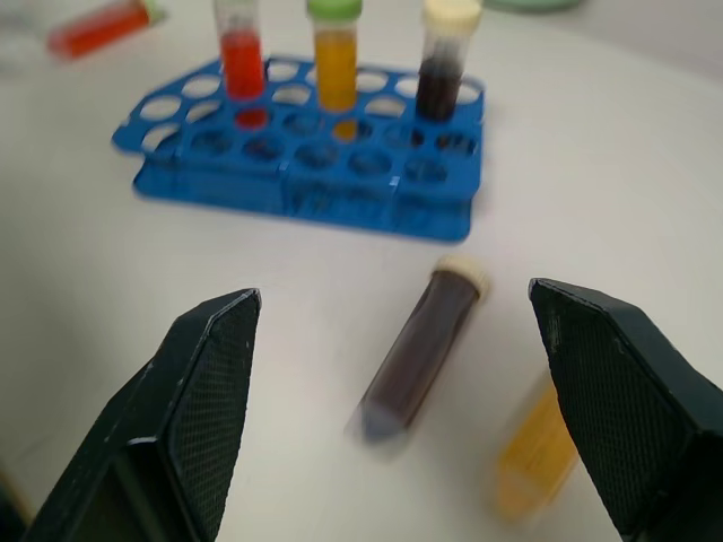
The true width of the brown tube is 2.5 cm.
